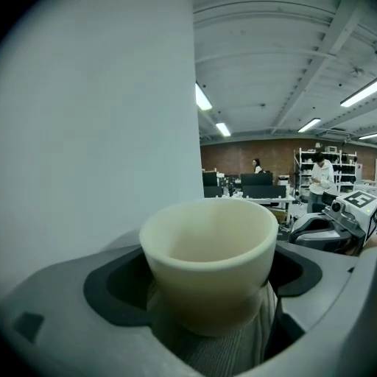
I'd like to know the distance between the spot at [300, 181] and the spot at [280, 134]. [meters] About 1.731m.
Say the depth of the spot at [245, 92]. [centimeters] 147.0cm.
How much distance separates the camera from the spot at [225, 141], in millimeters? It's roughly 3379mm from the lens.
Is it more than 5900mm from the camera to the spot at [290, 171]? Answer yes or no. no
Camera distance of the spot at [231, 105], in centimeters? 191.3cm from the camera.
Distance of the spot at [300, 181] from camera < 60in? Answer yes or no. no
